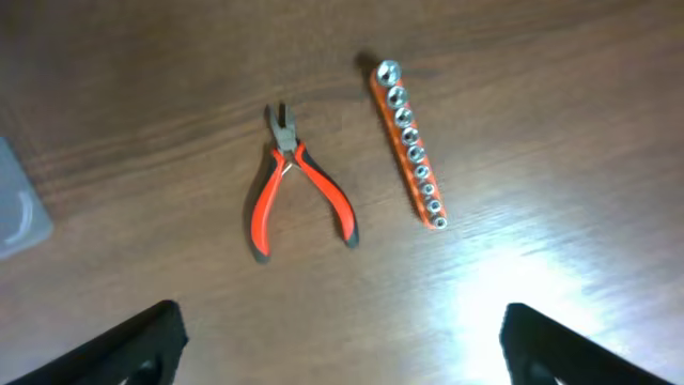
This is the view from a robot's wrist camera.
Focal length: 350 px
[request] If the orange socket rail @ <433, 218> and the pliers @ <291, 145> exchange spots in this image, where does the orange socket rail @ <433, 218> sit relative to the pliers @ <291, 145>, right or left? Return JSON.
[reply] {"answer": "left"}
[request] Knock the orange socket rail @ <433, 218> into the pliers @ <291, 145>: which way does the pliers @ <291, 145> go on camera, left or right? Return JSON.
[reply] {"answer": "left"}
